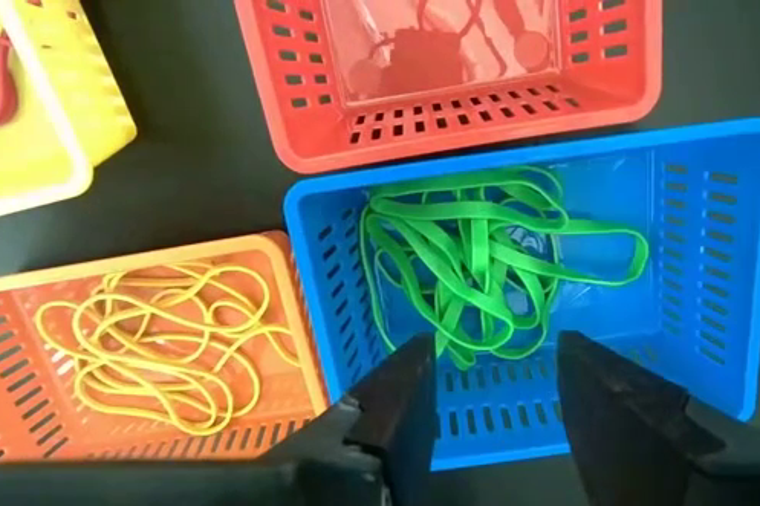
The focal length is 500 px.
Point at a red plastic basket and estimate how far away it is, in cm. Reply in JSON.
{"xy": [390, 83], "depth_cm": 19.0}
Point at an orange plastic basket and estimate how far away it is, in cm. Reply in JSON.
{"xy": [23, 421], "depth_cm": 21.4}
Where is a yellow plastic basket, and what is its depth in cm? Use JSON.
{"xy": [26, 161], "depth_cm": 19.2}
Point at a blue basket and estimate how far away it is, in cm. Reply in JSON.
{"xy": [679, 182], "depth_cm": 19.4}
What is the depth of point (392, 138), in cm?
15.2
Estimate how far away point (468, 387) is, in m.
0.218
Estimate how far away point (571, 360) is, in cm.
9.2
